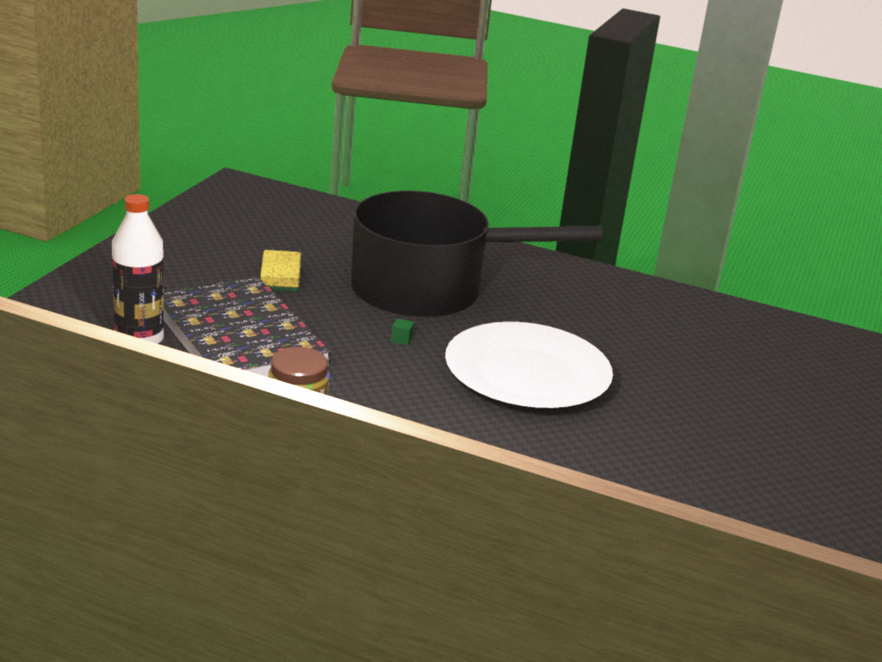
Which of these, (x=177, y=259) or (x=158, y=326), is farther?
(x=177, y=259)

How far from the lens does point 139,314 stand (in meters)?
1.670

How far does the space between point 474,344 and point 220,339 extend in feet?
1.141

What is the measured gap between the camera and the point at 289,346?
1691mm

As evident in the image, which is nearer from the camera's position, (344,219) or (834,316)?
(344,219)

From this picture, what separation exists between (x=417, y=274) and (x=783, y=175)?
10.160ft

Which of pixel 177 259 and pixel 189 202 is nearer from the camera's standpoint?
pixel 177 259

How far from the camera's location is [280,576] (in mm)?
1167

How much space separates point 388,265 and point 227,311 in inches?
9.36

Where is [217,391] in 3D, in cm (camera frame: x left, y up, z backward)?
(19.4, -5.3, -110.2)

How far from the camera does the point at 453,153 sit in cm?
446.6

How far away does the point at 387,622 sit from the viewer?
1.141 meters

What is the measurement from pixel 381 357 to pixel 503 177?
264.4 centimetres

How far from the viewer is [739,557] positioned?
0.974 metres

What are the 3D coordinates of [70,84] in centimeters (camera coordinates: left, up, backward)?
(100.6, 66.7, -344.8)

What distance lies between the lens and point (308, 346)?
169.6 cm

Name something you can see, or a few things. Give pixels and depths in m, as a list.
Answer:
- bottle (138, 274): 1.642 m
- block (402, 331): 1.764 m

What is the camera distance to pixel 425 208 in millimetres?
1975
